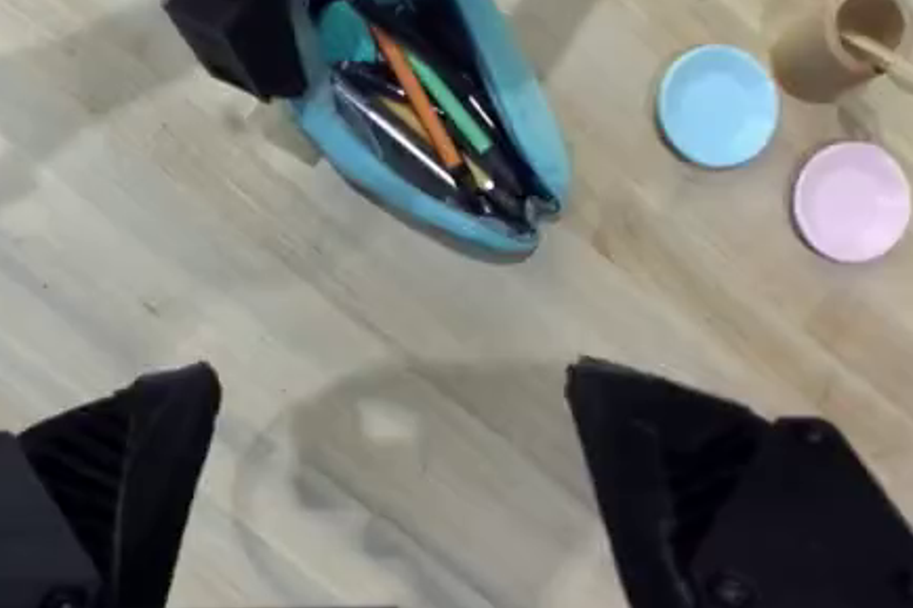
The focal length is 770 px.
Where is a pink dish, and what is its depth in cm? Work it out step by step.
Pixel: (853, 190)
Opposite edges: (851, 142), (851, 261)
Size in pixels = 261 − 142 = 119 px
Real size ≈ 7.9 cm
Depth = focal length × real size ÷ size in pixels = 770 × 7.9 ÷ 119 = 51.1 cm
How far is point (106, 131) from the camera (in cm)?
49.2
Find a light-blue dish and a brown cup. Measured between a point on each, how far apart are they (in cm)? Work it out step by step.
Light-blue dish: at (718, 89), depth ≈ 50.4 cm
Brown cup: at (821, 72), depth ≈ 47.8 cm
Offset across the image ≈ 5.3 cm
Depth offset = 50.4 − 47.8 = 2.6 cm
Distance = √(offset across the image² + depth offset²) = √(5.3² + 2.6²) = 5.9 cm
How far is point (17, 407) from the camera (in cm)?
48.8
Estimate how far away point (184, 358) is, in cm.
49.3
